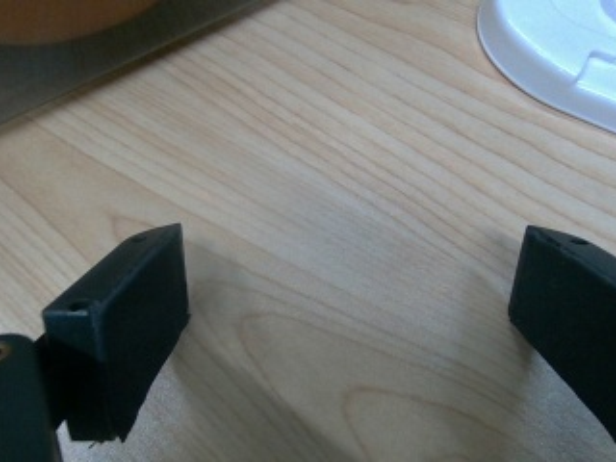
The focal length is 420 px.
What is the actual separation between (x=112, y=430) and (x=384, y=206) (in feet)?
0.268

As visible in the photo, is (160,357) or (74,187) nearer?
(160,357)

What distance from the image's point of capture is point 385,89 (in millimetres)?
136

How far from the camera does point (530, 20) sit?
5.34 inches

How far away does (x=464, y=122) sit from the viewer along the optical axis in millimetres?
130

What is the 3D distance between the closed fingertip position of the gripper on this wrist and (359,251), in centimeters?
0.6

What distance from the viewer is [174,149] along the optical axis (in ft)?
0.410

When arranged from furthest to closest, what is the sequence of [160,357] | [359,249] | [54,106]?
[54,106]
[359,249]
[160,357]

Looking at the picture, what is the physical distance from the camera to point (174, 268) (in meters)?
0.082

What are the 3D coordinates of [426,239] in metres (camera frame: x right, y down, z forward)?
(0.031, 0.002, 0.110)

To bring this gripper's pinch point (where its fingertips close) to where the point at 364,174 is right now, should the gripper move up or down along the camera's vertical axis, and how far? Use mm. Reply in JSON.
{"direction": "up", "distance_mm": 23}

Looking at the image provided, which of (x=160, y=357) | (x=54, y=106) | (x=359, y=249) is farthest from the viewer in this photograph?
(x=54, y=106)

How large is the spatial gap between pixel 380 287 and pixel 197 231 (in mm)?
50

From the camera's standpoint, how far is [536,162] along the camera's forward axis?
0.401 ft

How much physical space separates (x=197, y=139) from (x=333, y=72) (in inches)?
2.01

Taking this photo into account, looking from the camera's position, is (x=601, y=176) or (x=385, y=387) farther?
(x=601, y=176)

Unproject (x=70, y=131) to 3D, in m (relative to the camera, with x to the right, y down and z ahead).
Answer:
(-0.074, -0.031, 0.128)

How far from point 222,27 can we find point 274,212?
0.081m

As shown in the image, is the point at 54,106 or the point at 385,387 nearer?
the point at 385,387

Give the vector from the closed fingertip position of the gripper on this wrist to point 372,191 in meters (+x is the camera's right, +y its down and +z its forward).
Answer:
(0.009, -0.018, 0.005)

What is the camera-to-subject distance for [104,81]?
5.46 inches

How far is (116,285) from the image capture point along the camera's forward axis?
2.50 inches

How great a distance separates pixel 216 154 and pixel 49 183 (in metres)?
0.049

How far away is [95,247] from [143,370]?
0.172 feet

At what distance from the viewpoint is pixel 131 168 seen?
0.399 ft

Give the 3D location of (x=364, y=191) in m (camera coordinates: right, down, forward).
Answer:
(0.016, -0.011, 0.118)

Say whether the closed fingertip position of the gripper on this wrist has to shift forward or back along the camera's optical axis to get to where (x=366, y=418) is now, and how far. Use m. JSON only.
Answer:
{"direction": "back", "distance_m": 0.022}
